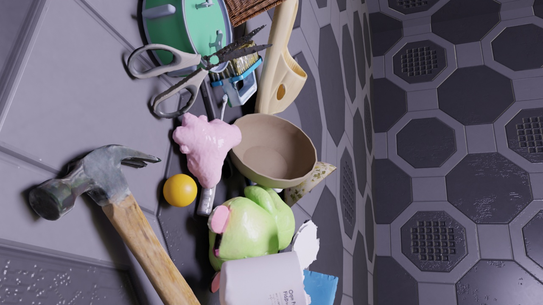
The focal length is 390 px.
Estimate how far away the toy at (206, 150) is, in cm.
51.9
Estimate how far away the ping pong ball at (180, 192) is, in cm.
47.0
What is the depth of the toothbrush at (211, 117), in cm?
59.3
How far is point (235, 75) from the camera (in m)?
0.617
